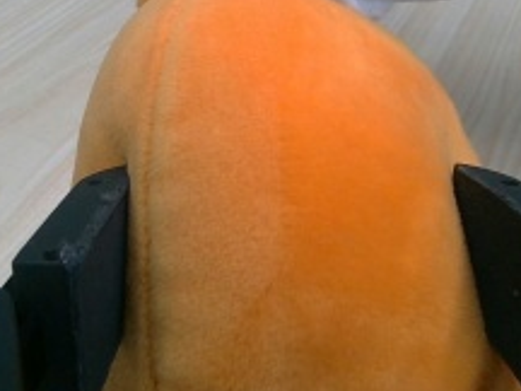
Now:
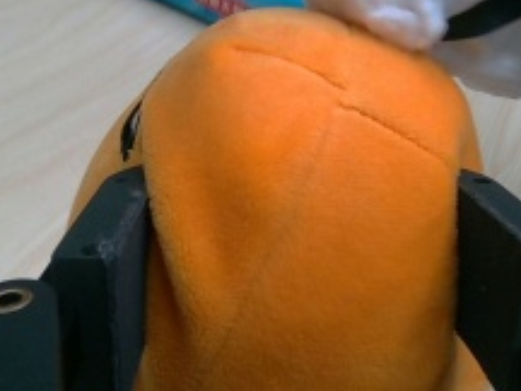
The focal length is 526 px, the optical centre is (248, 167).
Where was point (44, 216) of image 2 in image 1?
[47, 147]
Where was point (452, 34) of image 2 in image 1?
moved
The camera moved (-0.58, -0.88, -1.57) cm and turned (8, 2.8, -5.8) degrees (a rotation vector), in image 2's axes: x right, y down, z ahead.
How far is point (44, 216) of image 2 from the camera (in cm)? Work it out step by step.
In image 1: (47, 147)
Lens distortion: small
With the camera's turn undone = (47, 147) rotated by (-8, -2.8, 5.8) degrees = (16, 199)
Parallax in x = 16 - 44 = -28 px
Pixels from centre = 16 - 248 = -232 px
Depth = (focal length * move right - pixels from centre * move ahead) / parallax = (526 * (-0.58) - (-232) * (-1.57)) / (-28) = (-305.08 - 364.24) / (-28) = -669.32 / (-28) = 23.9 cm
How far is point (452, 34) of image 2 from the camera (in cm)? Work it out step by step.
In image 1: it moved, so can't triangulate
Depth: about 10.8 cm
